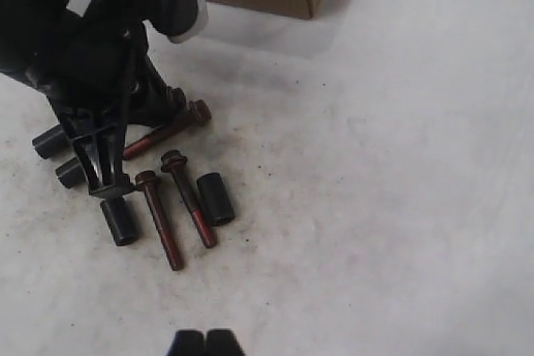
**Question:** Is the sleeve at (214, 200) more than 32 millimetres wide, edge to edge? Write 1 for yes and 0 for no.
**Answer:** 0

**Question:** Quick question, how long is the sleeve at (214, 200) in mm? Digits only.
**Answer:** 37

